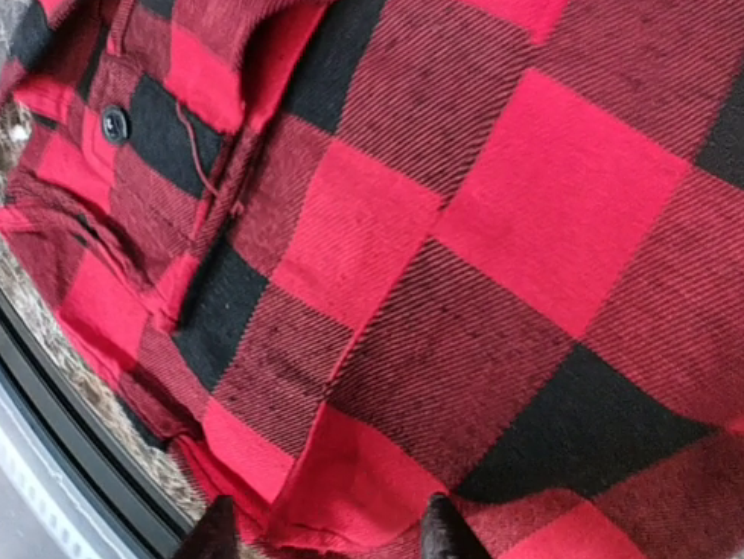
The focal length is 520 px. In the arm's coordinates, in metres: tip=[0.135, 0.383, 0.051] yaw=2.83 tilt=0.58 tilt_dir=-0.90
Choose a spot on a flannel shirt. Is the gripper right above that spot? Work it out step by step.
Flannel shirt: pixel (414, 191)
Where the gripper would land: (385, 456)
Offset right in the image: about 0.004 m
Offset up in the image: about 0.062 m
Image right, in the arm's axes = (cos(yaw), sin(yaw)) = (cos(2.83), sin(2.83)) = (-0.952, 0.307)
Image up, in the arm's axes = (-sin(yaw), cos(yaw)) = (-0.307, -0.952)
Move = offset right * image right + offset up * image up = 0.004 * (-0.952, 0.307) + 0.062 * (-0.307, -0.952) = (-0.023, -0.058) m
Target = tip + move = (0.135, 0.383) + (-0.023, -0.058) = (0.112, 0.325) m
Length of the move = sqrt((-0.023)^2 + (-0.058)^2) = 0.062 m
Lined up (within 0.02 m)? 0.062 >= 0.02, so no
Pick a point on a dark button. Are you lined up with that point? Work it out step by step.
Dark button: pixel (114, 114)
Where the gripper would land: (385, 456)
Offset right in the image: about -0.086 m
Offset up in the image: about 0.086 m
Image right, in the arm's axes = (cos(yaw), sin(yaw)) = (cos(2.83), sin(2.83)) = (-0.952, 0.307)
Image up, in the arm's axes = (-sin(yaw), cos(yaw)) = (-0.307, -0.952)
Move = offset right * image right + offset up * image up = -0.086 * (-0.952, 0.307) + 0.086 * (-0.307, -0.952) = (0.055, -0.108) m
Target = tip + move = (0.135, 0.383) + (0.055, -0.108) = (0.190, 0.275) m
Length of the move = sqrt(0.055^2 + (-0.108)^2) = 0.121 m
Lined up (within 0.02 m)? 0.121 >= 0.02, so no
